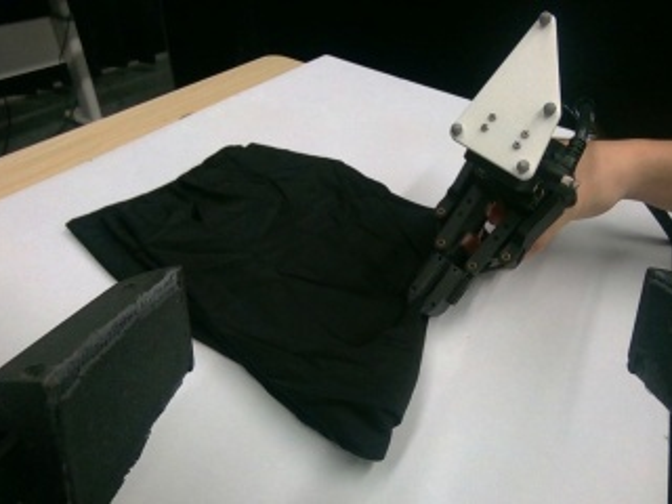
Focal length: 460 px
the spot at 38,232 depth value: 36 cm.
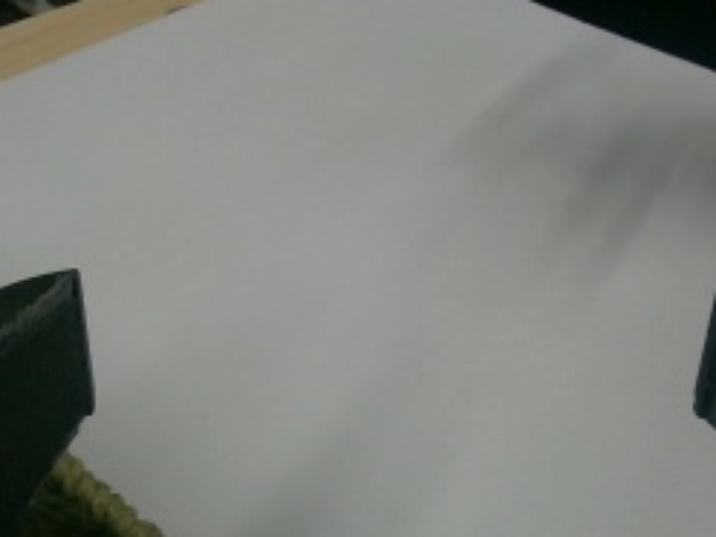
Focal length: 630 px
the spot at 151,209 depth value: 34 cm.
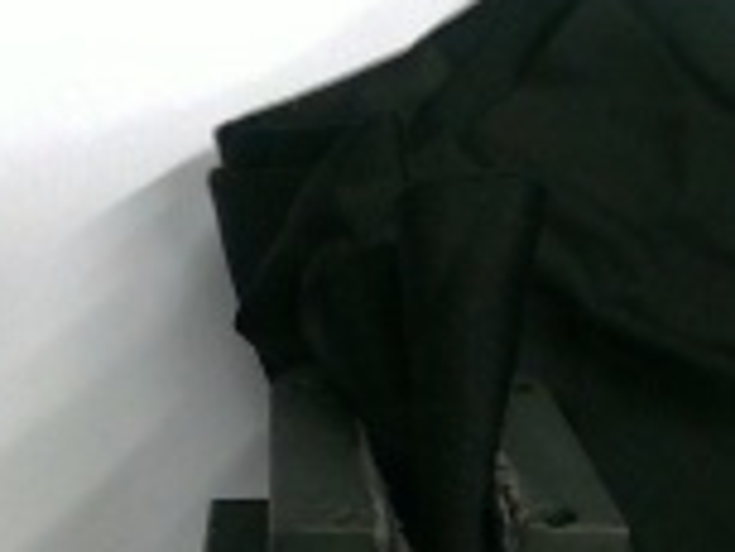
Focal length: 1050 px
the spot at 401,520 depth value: 8 cm.
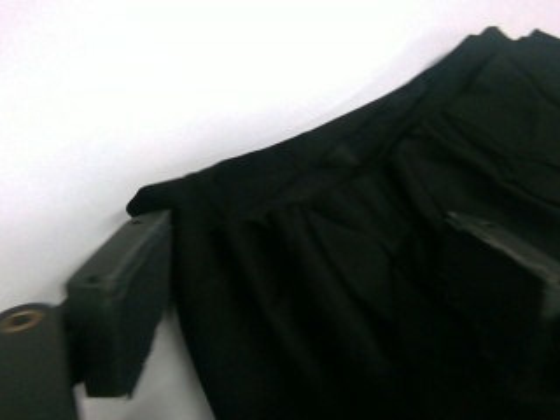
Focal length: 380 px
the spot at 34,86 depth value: 14 cm.
